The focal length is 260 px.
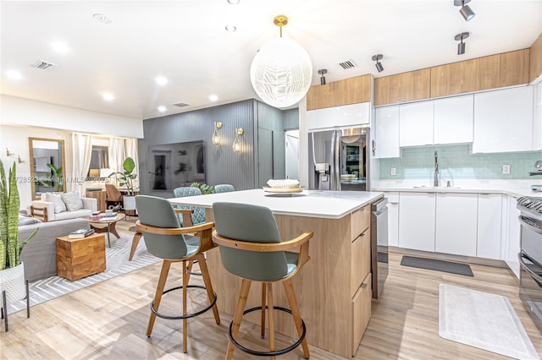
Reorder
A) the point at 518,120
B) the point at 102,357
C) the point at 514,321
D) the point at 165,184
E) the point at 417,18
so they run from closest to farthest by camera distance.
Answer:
the point at 102,357 < the point at 514,321 < the point at 417,18 < the point at 518,120 < the point at 165,184

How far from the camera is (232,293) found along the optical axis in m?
2.11

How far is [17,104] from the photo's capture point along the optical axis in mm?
4594

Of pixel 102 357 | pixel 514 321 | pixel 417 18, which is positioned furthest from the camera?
pixel 417 18

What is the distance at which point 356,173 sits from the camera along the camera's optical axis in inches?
148

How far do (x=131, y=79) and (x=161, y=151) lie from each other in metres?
2.86

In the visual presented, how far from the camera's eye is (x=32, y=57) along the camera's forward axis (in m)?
3.04

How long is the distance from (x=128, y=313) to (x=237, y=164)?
3441 mm

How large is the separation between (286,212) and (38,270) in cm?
315

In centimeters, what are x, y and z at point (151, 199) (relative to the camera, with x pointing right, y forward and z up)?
(-72, 154, -11)

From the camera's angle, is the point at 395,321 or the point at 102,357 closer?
the point at 102,357

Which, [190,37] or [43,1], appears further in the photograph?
[190,37]

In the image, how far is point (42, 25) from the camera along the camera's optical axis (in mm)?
2412

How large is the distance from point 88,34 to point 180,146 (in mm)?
3607

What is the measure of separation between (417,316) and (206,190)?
4.08 meters

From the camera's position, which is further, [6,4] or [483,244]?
[483,244]

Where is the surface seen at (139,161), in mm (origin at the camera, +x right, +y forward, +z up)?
(-3603, 7027, 498)

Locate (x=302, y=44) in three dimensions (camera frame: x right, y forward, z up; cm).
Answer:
(35, 284, 150)

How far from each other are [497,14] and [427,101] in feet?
4.30

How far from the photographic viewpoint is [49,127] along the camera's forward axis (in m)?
5.07

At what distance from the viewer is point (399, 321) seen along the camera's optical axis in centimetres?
202

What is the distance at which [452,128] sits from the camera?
3.40m

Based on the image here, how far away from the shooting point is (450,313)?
2.11 meters
